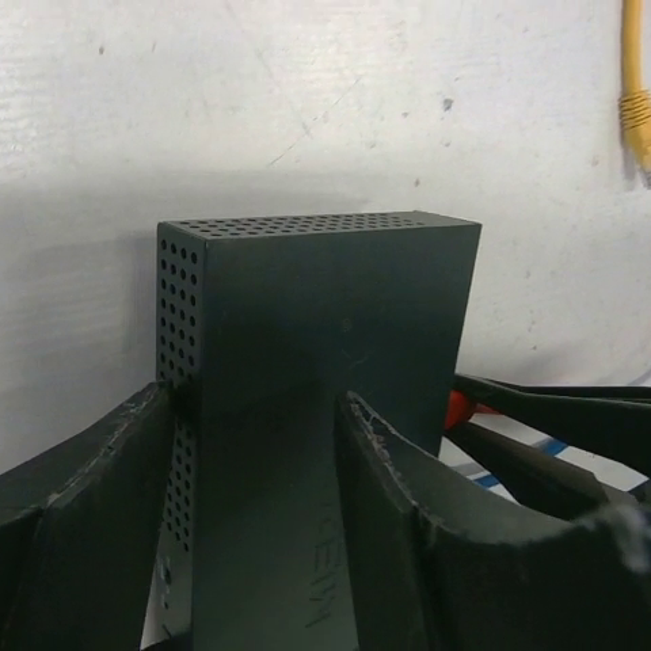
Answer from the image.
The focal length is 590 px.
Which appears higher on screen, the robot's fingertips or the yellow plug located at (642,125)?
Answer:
the yellow plug located at (642,125)
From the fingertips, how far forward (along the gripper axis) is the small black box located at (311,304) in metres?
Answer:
0.022
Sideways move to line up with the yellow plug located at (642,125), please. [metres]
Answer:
right 0.167
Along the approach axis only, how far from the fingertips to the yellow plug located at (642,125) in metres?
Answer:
0.155
